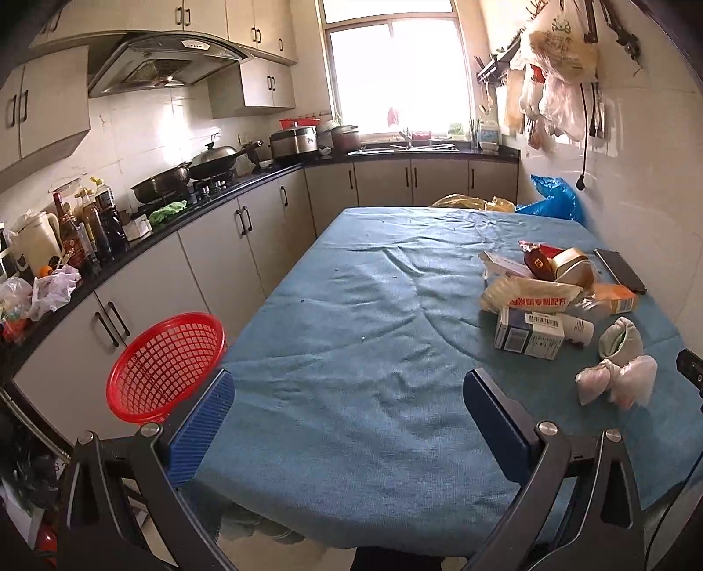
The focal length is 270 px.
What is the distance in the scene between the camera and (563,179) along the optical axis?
77.8 centimetres

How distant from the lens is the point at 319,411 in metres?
0.227

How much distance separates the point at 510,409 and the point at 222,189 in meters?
1.371

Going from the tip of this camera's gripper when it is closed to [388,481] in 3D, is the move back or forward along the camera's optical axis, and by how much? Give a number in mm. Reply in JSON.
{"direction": "forward", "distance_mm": 33}

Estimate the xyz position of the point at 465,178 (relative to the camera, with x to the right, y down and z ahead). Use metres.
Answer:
(0.730, -0.714, 1.470)

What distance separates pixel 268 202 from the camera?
1371mm

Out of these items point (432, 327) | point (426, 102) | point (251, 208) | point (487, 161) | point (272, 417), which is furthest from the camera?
point (426, 102)

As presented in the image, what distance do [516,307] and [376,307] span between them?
176 millimetres

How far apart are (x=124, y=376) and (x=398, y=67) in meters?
2.478

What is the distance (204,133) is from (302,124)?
72.4 cm

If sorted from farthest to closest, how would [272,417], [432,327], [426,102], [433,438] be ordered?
[426,102]
[432,327]
[272,417]
[433,438]

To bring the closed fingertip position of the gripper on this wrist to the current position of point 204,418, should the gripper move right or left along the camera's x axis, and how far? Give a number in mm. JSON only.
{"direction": "left", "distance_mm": 53}

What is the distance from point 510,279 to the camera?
0.275 m

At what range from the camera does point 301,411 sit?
8.97 inches

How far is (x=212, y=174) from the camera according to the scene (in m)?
1.226

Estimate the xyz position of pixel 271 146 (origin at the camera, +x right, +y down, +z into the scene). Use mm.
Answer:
(-554, -1040, 1678)

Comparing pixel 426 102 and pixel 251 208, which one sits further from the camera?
pixel 426 102

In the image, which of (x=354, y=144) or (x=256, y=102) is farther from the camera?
(x=354, y=144)

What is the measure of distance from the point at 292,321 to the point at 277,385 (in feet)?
0.334

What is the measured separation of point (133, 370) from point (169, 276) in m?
0.596

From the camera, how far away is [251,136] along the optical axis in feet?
6.128

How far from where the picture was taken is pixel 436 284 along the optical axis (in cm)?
38.0

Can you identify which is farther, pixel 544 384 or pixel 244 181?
pixel 244 181

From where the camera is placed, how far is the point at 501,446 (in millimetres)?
71

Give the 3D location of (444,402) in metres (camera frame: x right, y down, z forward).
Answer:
(0.086, 0.099, 0.219)

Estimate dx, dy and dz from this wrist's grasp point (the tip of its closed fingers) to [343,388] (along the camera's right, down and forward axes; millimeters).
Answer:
(-5, 57, 116)

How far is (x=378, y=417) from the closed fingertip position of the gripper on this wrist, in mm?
116
